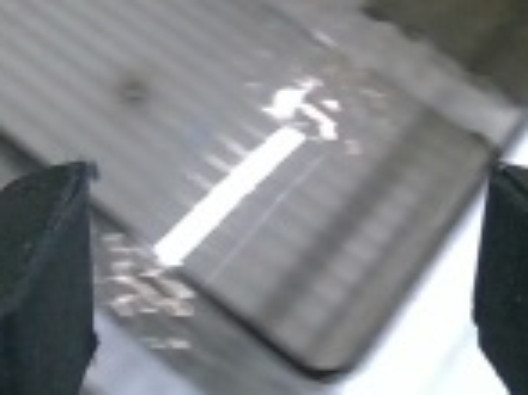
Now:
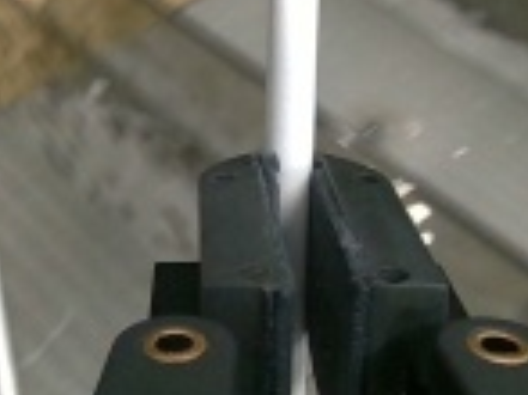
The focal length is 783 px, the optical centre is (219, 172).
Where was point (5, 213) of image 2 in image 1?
out of view
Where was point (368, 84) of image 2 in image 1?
[132, 37]
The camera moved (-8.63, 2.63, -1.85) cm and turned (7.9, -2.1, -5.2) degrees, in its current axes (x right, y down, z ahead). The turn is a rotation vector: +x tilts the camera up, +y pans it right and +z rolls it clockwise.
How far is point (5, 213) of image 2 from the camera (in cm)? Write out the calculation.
Match in image 1: out of view, so can't triangulate
Depth by eye ≈ 29.0 cm
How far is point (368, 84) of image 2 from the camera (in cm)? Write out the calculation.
Match in image 1: (132, 37)
Lens distortion: small
Corrected for the turn = (132, 37) rotated by (-7.9, 2.1, 5.2) degrees = (170, 141)
Parallax in x = 170 - 368 = -198 px
Pixels from centre = 170 - 219 = -49 px
Depth = (focal length · move right - pixels from centre · move ahead) / parallax = (783 · (-8.63) - (-49) · (-1.85)) / (-198) = (-6757.29 - 90.65) / (-198) = -6847.94 / (-198) = 34.6 cm
